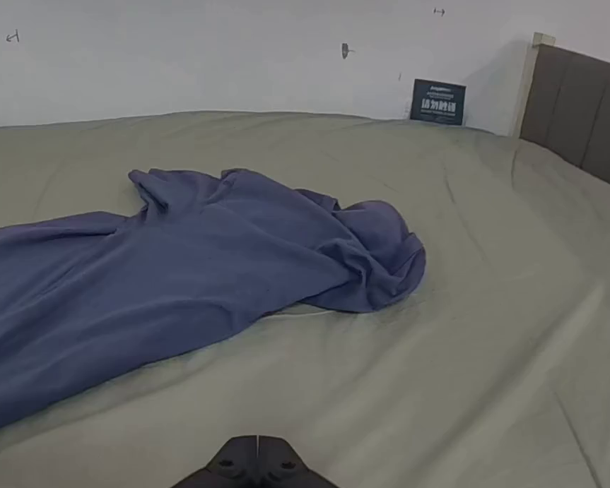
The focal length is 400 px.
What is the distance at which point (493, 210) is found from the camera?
2.037 ft

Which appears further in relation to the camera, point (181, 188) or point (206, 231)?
point (181, 188)

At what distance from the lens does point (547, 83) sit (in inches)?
38.34

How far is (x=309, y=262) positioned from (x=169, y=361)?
0.554ft

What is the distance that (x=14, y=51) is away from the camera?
897mm

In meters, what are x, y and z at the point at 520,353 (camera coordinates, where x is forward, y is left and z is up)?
(0.363, -0.221, -0.107)

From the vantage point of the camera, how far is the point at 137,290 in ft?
1.231

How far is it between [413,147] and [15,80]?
114.8 centimetres

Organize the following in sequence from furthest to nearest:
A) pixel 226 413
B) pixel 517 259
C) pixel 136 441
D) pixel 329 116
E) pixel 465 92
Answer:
1. pixel 465 92
2. pixel 329 116
3. pixel 517 259
4. pixel 226 413
5. pixel 136 441

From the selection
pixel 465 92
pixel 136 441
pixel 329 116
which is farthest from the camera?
pixel 465 92

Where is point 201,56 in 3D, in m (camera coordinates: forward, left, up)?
(1.011, 0.274, 0.524)

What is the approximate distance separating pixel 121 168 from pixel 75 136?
0.969 ft

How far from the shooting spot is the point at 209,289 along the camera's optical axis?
376mm

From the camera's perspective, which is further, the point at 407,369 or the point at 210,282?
the point at 210,282

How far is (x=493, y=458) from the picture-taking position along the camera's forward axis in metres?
0.266

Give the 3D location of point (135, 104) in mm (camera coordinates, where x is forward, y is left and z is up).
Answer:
(1049, 481, 412)

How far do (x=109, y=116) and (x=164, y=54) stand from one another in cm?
24.9

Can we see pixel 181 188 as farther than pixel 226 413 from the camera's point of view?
Yes

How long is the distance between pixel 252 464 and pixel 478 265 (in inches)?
18.20

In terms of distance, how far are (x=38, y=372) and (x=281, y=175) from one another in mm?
482

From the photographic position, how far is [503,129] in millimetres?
1222

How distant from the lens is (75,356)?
297 mm

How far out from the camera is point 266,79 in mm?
1070
